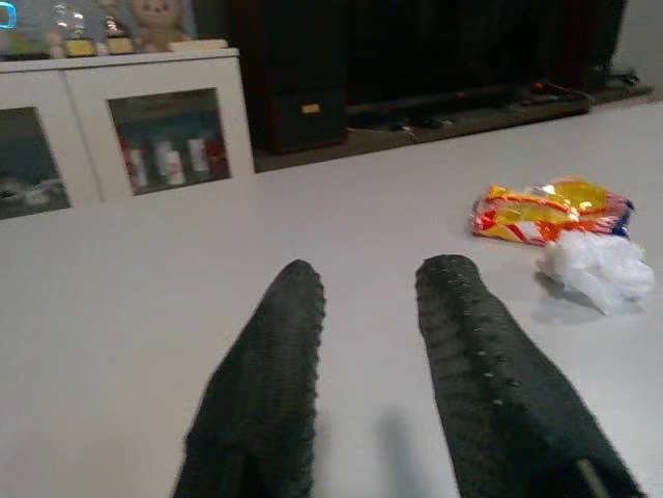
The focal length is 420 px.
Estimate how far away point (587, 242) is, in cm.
26.4
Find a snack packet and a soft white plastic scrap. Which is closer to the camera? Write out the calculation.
Snack packet: at (532, 217), depth ≈ 33.5 cm
Soft white plastic scrap: at (602, 267), depth ≈ 26.0 cm
Comparison: 26.0 < 33.5
Closer to the camera: soft white plastic scrap
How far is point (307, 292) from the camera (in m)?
0.09
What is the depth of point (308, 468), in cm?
6.7
